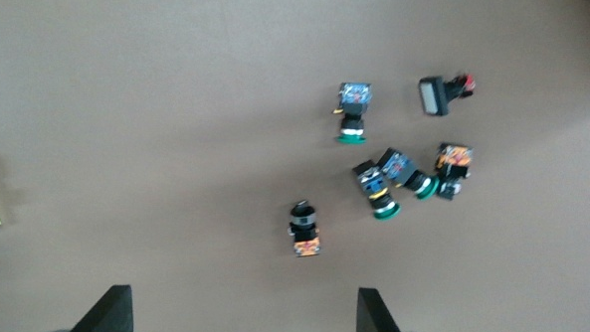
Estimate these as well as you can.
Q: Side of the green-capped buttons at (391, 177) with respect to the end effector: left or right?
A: right
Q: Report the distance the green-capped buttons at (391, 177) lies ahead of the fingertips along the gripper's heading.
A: 34.9 centimeters
